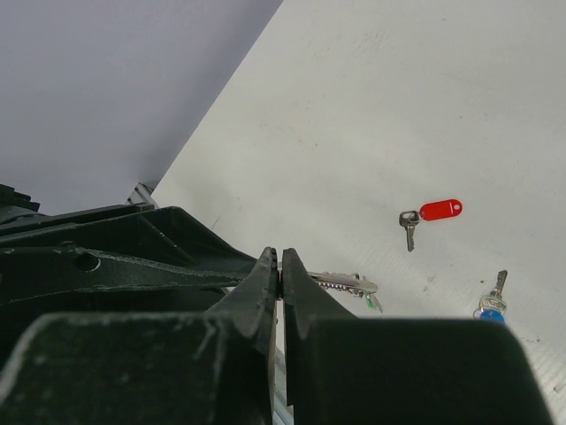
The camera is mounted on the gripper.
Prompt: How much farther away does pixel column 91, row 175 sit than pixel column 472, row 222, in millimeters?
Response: 298 mm, approximately.

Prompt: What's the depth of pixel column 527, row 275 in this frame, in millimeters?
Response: 360 mm or so.

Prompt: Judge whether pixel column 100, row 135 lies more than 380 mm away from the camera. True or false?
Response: true

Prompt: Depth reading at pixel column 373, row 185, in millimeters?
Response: That's 480 mm.

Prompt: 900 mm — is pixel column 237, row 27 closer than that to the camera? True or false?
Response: true

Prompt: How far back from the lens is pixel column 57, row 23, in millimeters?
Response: Looks like 540 mm.

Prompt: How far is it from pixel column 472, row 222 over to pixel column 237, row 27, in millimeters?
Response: It comes to 615 mm.

